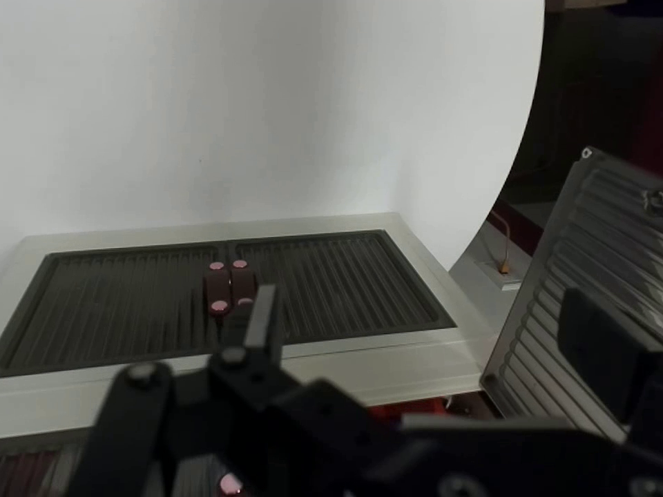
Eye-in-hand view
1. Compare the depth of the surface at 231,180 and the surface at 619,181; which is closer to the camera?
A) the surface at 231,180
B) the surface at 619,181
B) the surface at 619,181
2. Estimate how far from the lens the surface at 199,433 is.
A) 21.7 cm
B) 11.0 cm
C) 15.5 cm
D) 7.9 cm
B) 11.0 cm
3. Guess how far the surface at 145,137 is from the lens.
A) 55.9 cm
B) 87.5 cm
A) 55.9 cm
